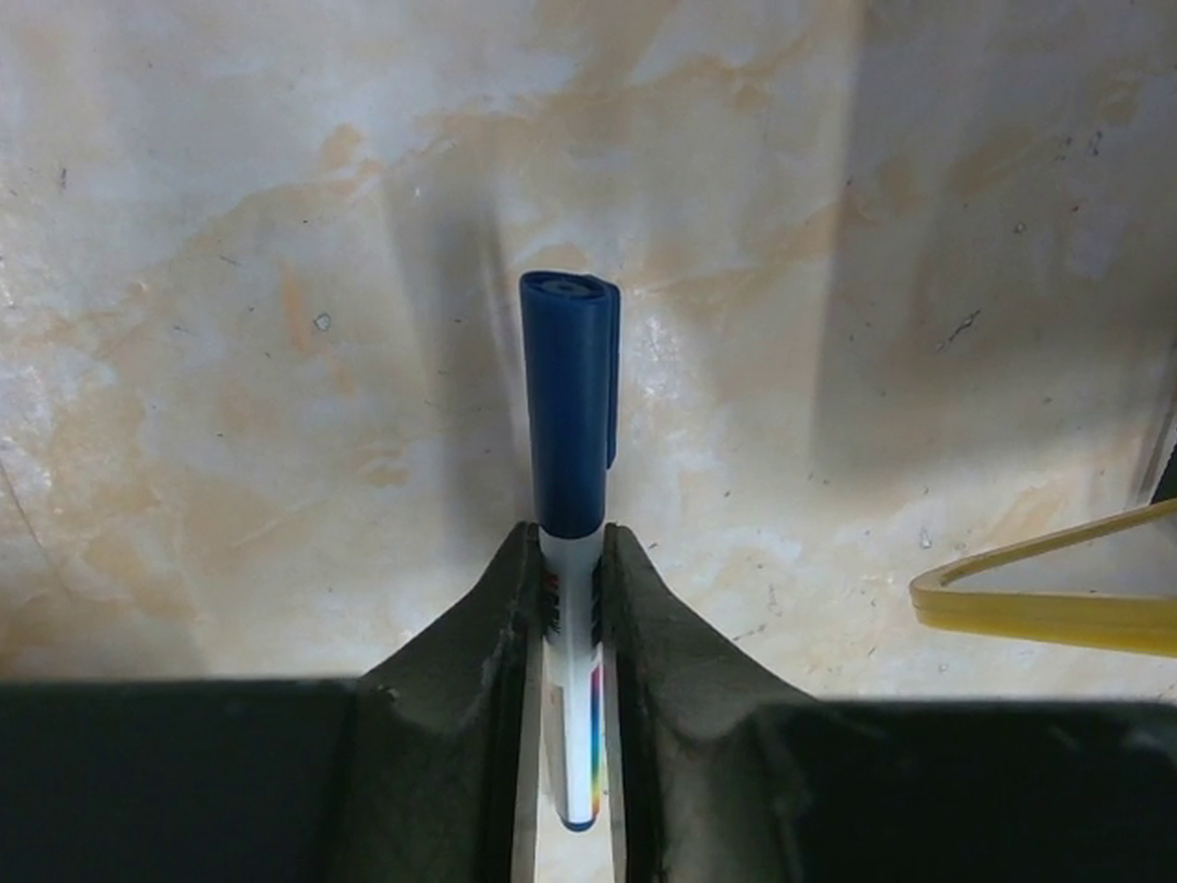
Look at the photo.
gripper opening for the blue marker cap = 0.5 inches
